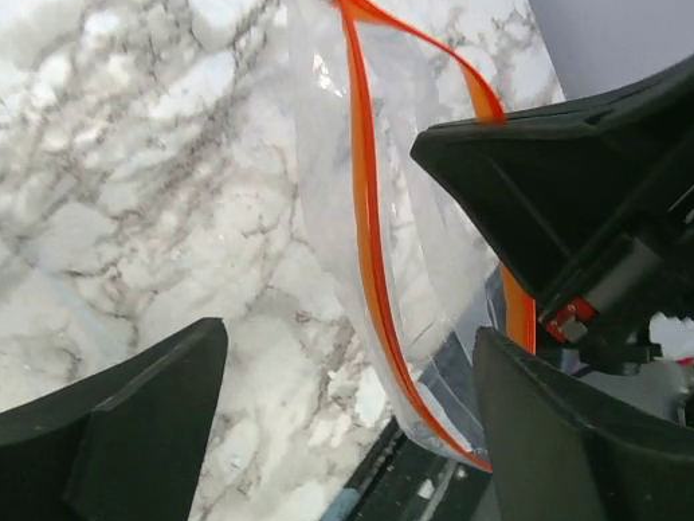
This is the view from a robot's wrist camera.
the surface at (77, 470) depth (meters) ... 0.077
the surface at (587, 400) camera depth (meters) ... 0.088
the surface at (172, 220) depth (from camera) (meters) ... 0.326
